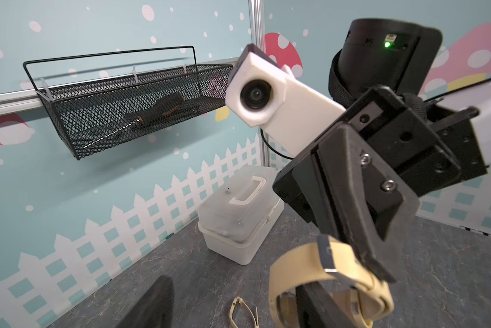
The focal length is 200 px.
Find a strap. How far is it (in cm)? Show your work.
Position in the image: (237, 300)
Edge pixels: (230, 322), (258, 318)
Size in pixels = sqrt((258 - 230)**2 + (322 - 318)**2) = 28 px
Actual size ~ 5.3 cm
Depth = focal length * actual size / size in pixels = 200 * 5.3 / 28 = 37.9 cm
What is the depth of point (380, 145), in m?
0.126
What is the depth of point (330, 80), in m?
0.202
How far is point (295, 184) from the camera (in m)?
0.160
